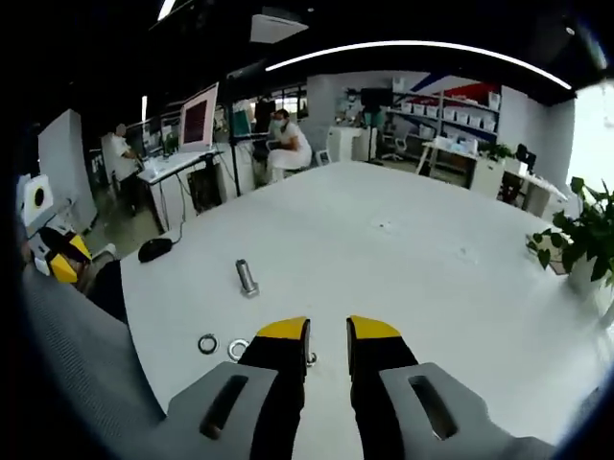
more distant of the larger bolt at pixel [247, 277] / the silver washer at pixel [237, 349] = The larger bolt.
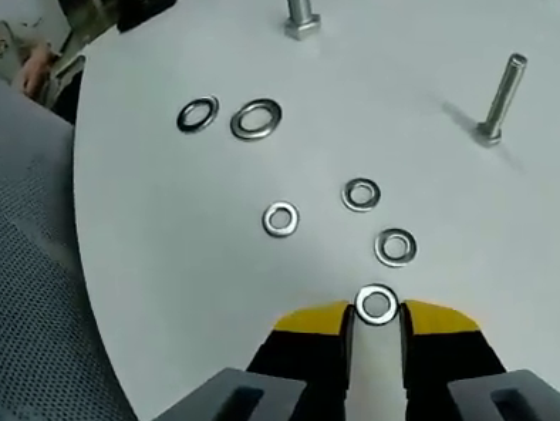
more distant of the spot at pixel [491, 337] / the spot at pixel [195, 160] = The spot at pixel [195, 160].
